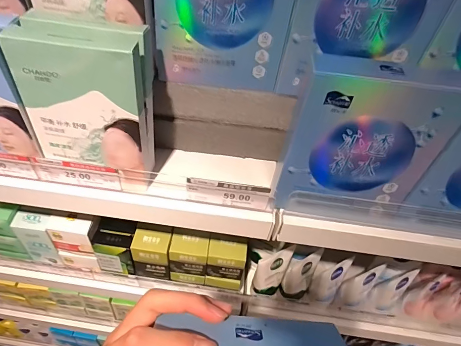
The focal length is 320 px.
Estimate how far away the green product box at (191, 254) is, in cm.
57.3
